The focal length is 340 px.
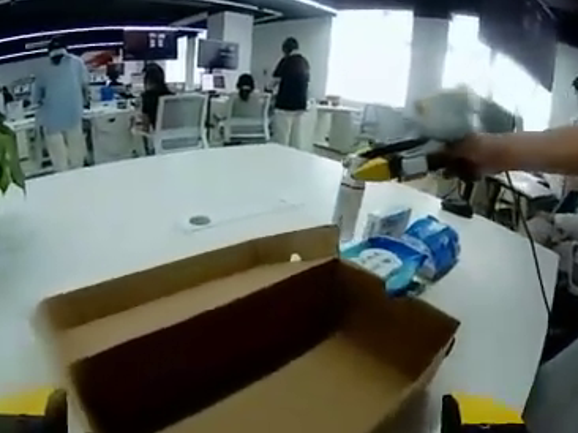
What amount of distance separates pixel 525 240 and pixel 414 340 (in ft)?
2.20

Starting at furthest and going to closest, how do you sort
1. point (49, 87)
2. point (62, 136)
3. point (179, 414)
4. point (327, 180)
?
1. point (62, 136)
2. point (49, 87)
3. point (327, 180)
4. point (179, 414)

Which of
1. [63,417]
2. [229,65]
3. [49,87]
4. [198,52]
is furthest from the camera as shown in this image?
[229,65]

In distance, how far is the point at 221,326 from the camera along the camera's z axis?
0.27 m

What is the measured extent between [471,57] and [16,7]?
264.11 inches

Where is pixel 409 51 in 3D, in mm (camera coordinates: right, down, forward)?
(1824, -2446, 4268)

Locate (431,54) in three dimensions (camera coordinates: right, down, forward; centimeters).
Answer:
(208.7, -233.3, 406.5)

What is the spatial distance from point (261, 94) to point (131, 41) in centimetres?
144.2

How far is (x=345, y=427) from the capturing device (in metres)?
0.25

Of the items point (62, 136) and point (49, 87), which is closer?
point (49, 87)

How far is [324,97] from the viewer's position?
5376mm

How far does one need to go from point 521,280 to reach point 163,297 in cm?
63.4

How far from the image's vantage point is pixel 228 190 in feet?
2.62

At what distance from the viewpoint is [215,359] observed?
269 mm

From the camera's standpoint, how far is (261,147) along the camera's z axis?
129.8 centimetres

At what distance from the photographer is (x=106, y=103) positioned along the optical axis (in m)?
4.35

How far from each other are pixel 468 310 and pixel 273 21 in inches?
261.39

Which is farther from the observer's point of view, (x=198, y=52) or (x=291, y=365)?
(x=198, y=52)

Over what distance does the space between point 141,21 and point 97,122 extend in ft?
13.61

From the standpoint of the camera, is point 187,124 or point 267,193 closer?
point 267,193

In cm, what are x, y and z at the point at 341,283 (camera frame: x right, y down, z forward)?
(5.9, 7.3, 35.8)

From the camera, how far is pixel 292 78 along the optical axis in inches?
130.85

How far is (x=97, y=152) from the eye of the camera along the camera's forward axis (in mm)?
2675
